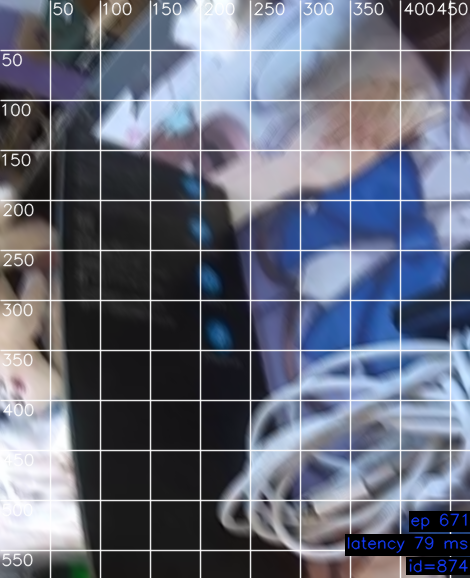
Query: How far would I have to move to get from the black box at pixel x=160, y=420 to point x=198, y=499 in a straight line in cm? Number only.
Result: 2.4
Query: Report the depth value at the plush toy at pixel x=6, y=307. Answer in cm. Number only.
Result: 17.6
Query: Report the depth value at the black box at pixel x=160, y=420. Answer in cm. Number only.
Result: 13.1
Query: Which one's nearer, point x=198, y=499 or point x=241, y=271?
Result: point x=198, y=499
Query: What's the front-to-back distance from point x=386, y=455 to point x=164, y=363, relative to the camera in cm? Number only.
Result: 3.6
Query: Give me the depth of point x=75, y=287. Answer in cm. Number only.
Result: 13.4
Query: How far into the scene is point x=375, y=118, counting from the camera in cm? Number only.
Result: 16.2
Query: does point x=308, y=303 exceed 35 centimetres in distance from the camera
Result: No
